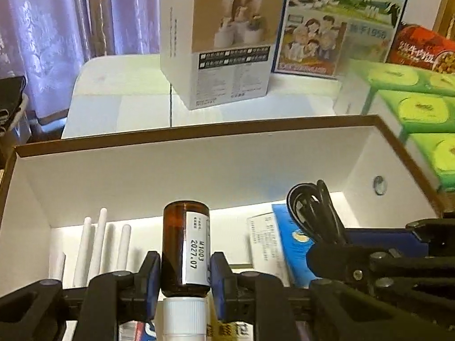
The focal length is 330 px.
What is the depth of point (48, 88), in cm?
149.2
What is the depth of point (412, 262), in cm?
10.4
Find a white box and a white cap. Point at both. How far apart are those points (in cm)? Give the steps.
White box: pixel (220, 14), depth ~ 37.3 cm
White cap: pixel (183, 314), depth ~ 13.0 cm
Gap across the image ~ 26.0 cm
Depth gap = 37.3 - 13.0 = 24.3 cm
Distance = sqrt(gap across the image**2 + depth gap**2) = sqrt(26.0**2 + 24.3**2) = 35.6 cm
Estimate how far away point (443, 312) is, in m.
0.072
